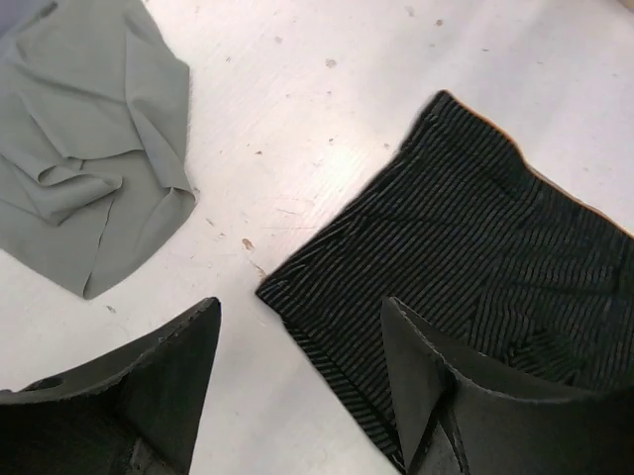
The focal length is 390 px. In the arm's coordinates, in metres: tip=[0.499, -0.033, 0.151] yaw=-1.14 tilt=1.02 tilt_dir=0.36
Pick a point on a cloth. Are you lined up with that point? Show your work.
Cloth: pixel (95, 192)
Spot straight below the gripper: (290, 306)
Offset right in the picture ≈ -0.132 m
Offset up in the picture ≈ 0.075 m
Picture right, in the arm's axes = (cos(yaw), sin(yaw)) = (cos(-1.14), sin(-1.14)) = (0.418, -0.909)
Picture up, in the arm's axes = (-sin(yaw), cos(yaw)) = (0.909, 0.418)
Move = offset right · picture right + offset up · picture up = -0.132 · (0.418, -0.909) + 0.075 · (0.909, 0.418) = (0.013, 0.151) m
New position = tip + move = (0.499, -0.033) + (0.013, 0.151) = (0.512, 0.118) m
Distance to move = √(0.013² + 0.151²) = 0.152 m
Lined up (within 0.02 m)? 0.152 ≥ 0.02, so no
